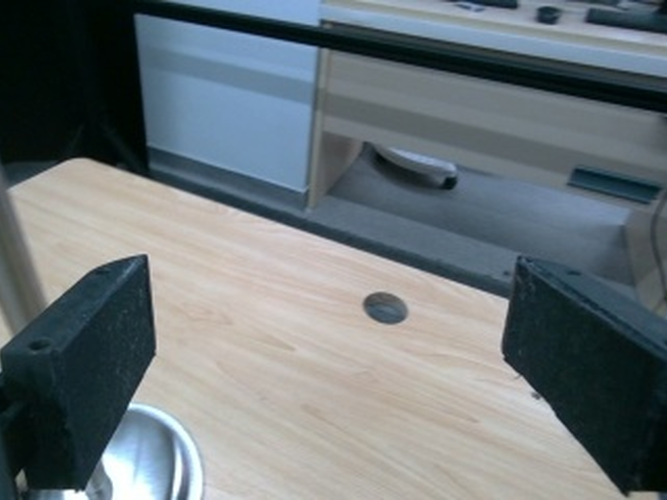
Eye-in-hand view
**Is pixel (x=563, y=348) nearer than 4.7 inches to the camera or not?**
Yes.

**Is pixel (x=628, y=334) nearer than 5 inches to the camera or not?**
Yes.

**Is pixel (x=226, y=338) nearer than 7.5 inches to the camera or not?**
No.

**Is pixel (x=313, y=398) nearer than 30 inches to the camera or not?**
Yes.

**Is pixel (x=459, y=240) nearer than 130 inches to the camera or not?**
Yes.

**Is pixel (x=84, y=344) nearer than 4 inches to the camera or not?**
Yes.

